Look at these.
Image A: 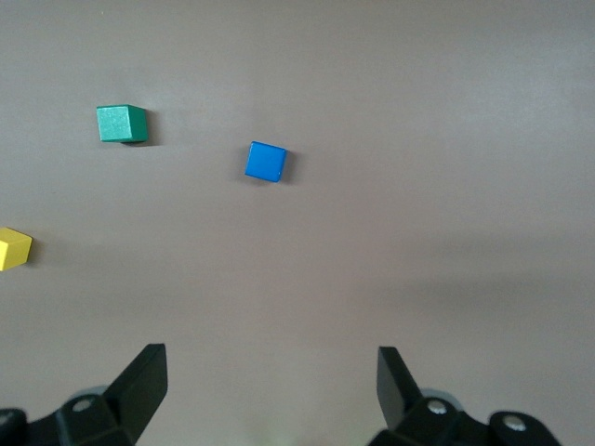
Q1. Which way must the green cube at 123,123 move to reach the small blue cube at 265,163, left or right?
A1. right

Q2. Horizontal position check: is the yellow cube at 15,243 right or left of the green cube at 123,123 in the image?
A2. left

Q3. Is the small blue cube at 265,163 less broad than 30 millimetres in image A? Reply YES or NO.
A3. NO

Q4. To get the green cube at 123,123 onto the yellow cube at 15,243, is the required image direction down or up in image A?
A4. down

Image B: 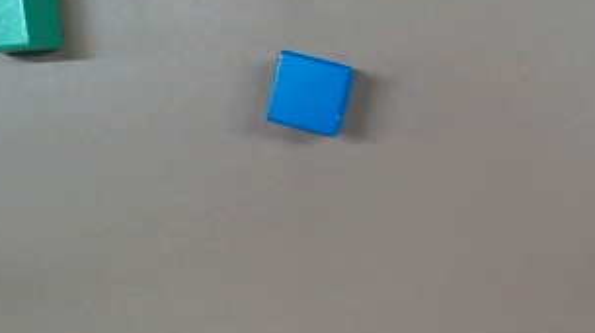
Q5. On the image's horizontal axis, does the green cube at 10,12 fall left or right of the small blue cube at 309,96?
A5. left

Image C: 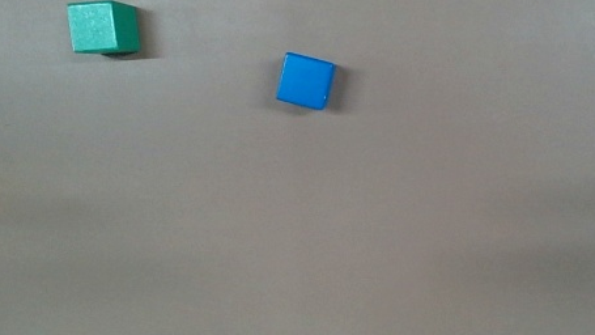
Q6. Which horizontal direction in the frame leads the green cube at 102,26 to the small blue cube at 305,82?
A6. right

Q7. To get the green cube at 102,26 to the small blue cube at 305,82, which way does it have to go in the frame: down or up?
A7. down

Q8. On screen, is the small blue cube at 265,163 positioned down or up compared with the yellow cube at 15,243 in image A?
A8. up

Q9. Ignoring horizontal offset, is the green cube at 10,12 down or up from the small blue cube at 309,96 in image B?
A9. up

